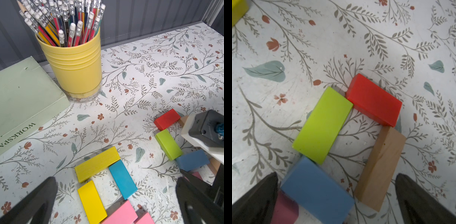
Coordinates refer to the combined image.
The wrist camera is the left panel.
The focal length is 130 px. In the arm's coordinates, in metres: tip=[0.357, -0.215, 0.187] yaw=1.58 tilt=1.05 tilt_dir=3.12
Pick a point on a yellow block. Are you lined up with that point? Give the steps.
Yellow block: pixel (97, 163)
Where the gripper would land if lowered straight down: (110, 193)
Offset right in the image ≈ -0.028 m
Offset up in the image ≈ 0.046 m
Image right, in the arm's axes = (cos(yaw), sin(yaw)) = (cos(1.58), sin(1.58)) = (-0.009, 1.000)
Image up, in the arm's axes = (-sin(yaw), cos(yaw)) = (-1.000, -0.009)
Move = offset right × image right + offset up × image up = -0.028 × (-0.009, 1.000) + 0.046 × (-1.000, -0.009) = (-0.046, -0.028) m
Target = tip + move = (0.357, -0.215) + (-0.046, -0.028) = (0.311, -0.243) m
Distance to move = √((-0.046)² + (-0.028)²) = 0.054 m
Lined up (within 0.02 m)? 0.054 ≥ 0.02, so no
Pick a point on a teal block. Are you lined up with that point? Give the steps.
Teal block: pixel (122, 181)
Where the gripper would land if lowered straight down: (110, 193)
Offset right in the image ≈ 0.022 m
Offset up in the image ≈ 0.016 m
Image right, in the arm's axes = (cos(yaw), sin(yaw)) = (cos(1.58), sin(1.58)) = (-0.009, 1.000)
Image up, in the arm's axes = (-sin(yaw), cos(yaw)) = (-1.000, -0.009)
Move = offset right × image right + offset up × image up = 0.022 × (-0.009, 1.000) + 0.016 × (-1.000, -0.009) = (-0.016, 0.022) m
Target = tip + move = (0.357, -0.215) + (-0.016, 0.022) = (0.341, -0.193) m
Distance to move = √((-0.016)² + 0.022²) = 0.027 m
Lined up (within 0.02 m)? 0.027 ≥ 0.02, so no
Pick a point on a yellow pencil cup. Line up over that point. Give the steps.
Yellow pencil cup: pixel (76, 66)
Where the gripper would land if lowered straight down: (110, 193)
Offset right in the image ≈ -0.068 m
Offset up in the image ≈ 0.183 m
Image right, in the arm's axes = (cos(yaw), sin(yaw)) = (cos(1.58), sin(1.58)) = (-0.009, 1.000)
Image up, in the arm's axes = (-sin(yaw), cos(yaw)) = (-1.000, -0.009)
Move = offset right × image right + offset up × image up = -0.068 × (-0.009, 1.000) + 0.183 × (-1.000, -0.009) = (-0.182, -0.070) m
Target = tip + move = (0.357, -0.215) + (-0.182, -0.070) = (0.175, -0.285) m
Distance to move = √((-0.182)² + (-0.070)²) = 0.195 m
Lined up before moving (within 0.02 m)? 0.195 ≥ 0.02, so no
